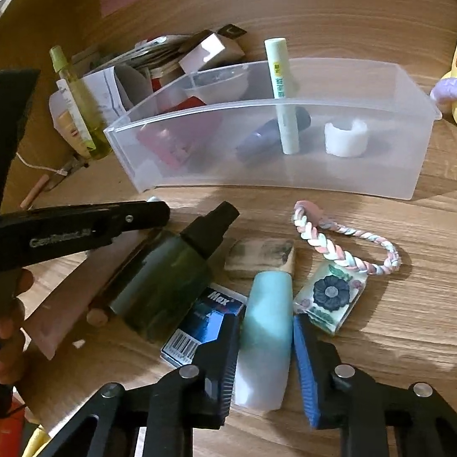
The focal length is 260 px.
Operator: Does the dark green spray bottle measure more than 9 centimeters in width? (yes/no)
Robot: No.
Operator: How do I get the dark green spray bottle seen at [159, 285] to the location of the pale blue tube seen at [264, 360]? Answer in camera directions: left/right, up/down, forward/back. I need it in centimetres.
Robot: 5.4 right, 3.0 down, 2.0 back
